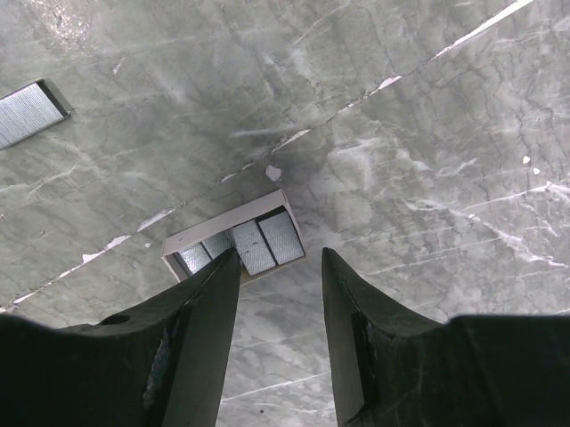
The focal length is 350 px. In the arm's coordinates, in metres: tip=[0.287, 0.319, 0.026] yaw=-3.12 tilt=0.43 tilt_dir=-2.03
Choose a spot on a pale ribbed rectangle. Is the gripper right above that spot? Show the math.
Pale ribbed rectangle: pixel (28, 111)
Where the gripper would land: (278, 255)
Error right in the picture ~ -0.079 m
Error up in the picture ~ 0.064 m
Picture right, in the arm's axes = (cos(yaw), sin(yaw)) = (cos(-3.12), sin(-3.12)) = (-1.000, -0.022)
Picture up, in the arm's axes = (-sin(yaw), cos(yaw)) = (0.022, -1.000)
Move = error right * picture right + error up * picture up = -0.079 * (-1.000, -0.022) + 0.064 * (0.022, -1.000) = (0.080, -0.062) m
Target = tip + move = (0.287, 0.319) + (0.080, -0.062) = (0.367, 0.257) m
Distance to move = sqrt(0.080**2 + (-0.062)**2) = 0.101 m
Lined up (within 0.02 m)? 0.101 >= 0.02, so no
